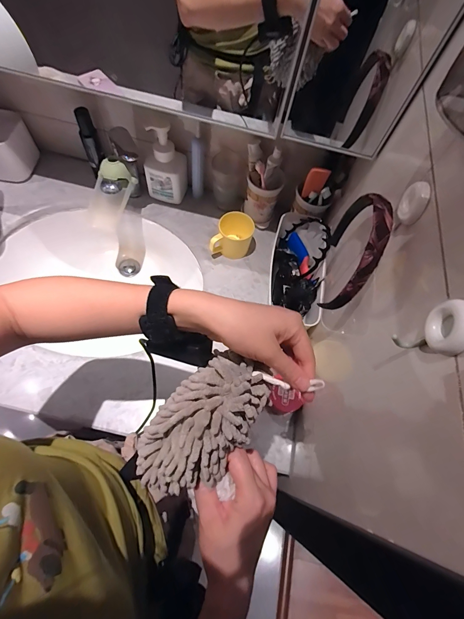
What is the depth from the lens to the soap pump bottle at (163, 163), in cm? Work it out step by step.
Edges: (165, 121), (165, 203)
Real span across the line of sight ≈ 18.6 cm
Span in the image = 203 - 121 = 82 px
Focal length ≈ 310 px
Depth = focal length · real span / span in the image = 310 · 18.6 / 82 = 70.3 cm
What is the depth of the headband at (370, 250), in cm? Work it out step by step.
Edges: (380, 194), (324, 309)
Real span across the line of sight ≈ 17.5 cm
Span in the image = √((380 - 324)² + (309 - 194)²) = 128 px
Depth = focal length · real span / span in the image = 310 · 17.5 / 128 = 42.4 cm
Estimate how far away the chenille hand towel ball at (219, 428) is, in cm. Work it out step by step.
Edges: (251, 363), (153, 492)
Real span across the line of sight ≈ 15.4 cm
Span in the image = √((251 - 153)² + (492 - 363)²) = 162 px
Depth = focal length · real span / span in the image = 310 · 15.4 / 162 = 29.5 cm
